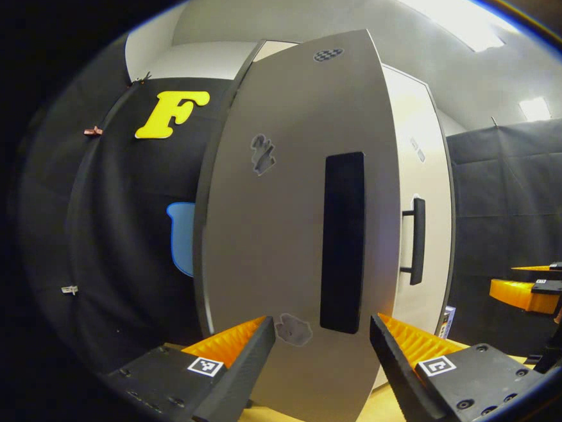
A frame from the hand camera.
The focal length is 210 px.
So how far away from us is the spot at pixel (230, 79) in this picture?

80.1 centimetres.

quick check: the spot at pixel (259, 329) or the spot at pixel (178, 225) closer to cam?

The spot at pixel (259, 329).

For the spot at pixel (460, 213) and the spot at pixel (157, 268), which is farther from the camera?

The spot at pixel (460, 213).

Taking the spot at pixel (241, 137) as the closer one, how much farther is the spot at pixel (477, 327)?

28.8 centimetres.

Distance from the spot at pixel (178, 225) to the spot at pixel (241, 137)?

54.9 centimetres.

